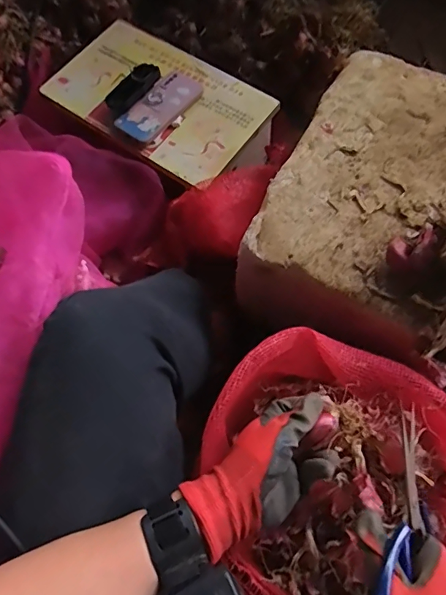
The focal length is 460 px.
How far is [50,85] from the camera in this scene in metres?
0.858

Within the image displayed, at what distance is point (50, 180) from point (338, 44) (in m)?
0.814

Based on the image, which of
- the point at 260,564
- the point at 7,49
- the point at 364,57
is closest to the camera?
the point at 260,564

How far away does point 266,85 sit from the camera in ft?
3.276

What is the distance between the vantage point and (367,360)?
50.1 cm

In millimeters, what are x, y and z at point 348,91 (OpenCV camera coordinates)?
(183, -300, 670)

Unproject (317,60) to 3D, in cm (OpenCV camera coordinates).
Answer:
(19.8, -49.8, 96.9)

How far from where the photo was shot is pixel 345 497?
45.5 centimetres

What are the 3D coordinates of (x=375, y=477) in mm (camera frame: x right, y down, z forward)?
(156, 184, 472)

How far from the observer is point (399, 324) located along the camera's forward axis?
524 millimetres

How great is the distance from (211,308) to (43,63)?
611 mm

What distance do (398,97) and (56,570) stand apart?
687mm

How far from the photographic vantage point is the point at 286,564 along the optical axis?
1.512 feet

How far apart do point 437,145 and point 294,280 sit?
0.897 ft

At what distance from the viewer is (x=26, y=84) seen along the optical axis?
3.021 ft

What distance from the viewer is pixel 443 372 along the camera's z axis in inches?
19.53

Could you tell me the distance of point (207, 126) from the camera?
0.814 m

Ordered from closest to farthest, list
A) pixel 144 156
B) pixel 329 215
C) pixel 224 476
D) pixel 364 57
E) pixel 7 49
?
pixel 224 476 → pixel 329 215 → pixel 364 57 → pixel 144 156 → pixel 7 49

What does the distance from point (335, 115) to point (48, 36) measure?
66.3 cm

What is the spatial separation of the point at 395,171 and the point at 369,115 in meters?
0.097

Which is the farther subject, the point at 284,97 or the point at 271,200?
the point at 284,97

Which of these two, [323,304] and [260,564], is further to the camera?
[323,304]

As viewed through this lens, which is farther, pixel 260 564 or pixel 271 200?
pixel 271 200
